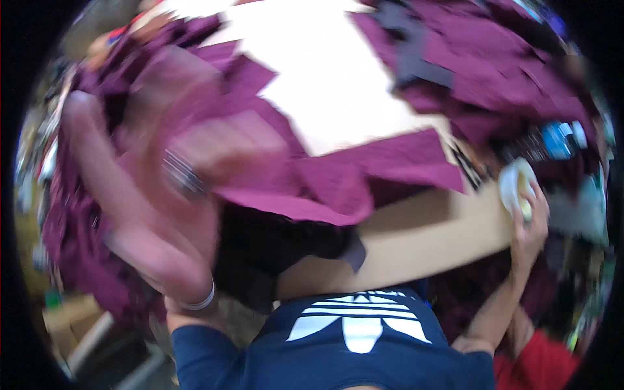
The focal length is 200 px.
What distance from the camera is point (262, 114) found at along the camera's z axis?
0.250 meters

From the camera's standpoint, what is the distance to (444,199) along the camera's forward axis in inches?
10.43

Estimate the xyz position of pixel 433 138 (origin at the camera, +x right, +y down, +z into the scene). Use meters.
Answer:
(0.183, -0.106, 0.267)

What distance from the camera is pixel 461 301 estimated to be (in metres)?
0.518

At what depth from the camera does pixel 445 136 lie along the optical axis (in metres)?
0.270

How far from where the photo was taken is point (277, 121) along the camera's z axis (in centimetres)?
25.3

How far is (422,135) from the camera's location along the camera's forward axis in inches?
10.56

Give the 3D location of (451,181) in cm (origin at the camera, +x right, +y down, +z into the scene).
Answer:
(18.4, -3.2, 23.2)

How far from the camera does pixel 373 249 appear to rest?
0.268 meters

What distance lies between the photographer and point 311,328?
0.199 metres

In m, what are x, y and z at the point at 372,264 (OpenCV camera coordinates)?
(0.075, 0.085, 0.269)

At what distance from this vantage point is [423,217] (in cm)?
26.7
